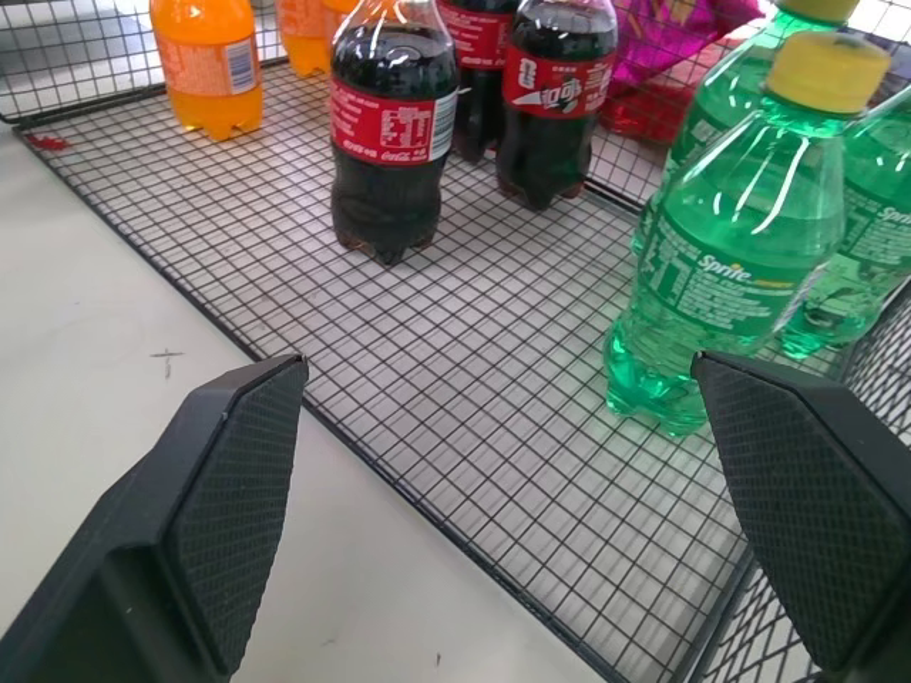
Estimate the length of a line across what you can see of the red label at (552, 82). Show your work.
Real size ≈ 5.7 cm
Edge pixels: (505, 78), (605, 88)
Apparent size = sqrt((605 - 505)^2 + (88 - 78)^2) = 100 px
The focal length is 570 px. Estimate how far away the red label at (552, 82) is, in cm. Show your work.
Depth = focal length * real size / apparent size = 570 * 5.7 / 100 = 32.5 cm
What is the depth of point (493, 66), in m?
0.348
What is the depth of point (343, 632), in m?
0.189
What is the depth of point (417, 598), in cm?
20.1
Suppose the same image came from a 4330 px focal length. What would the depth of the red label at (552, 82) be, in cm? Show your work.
Depth = focal length * real size / apparent size = 4330 * 5.7 / 100 = 246.8 cm
